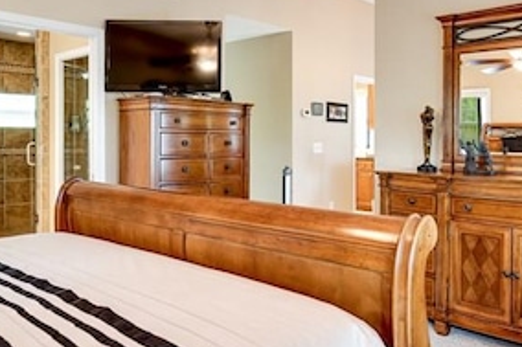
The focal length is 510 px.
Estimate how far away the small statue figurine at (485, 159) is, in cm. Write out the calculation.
Edge pixels: (481, 139), (487, 174)
Physical span ≈ 23.8 cm
Span in the image = √((487 - 481)² + (174 - 139)²) = 36 px
Depth = focal length × physical span / span in the image = 510 × 23.8 / 36 = 337.2 cm
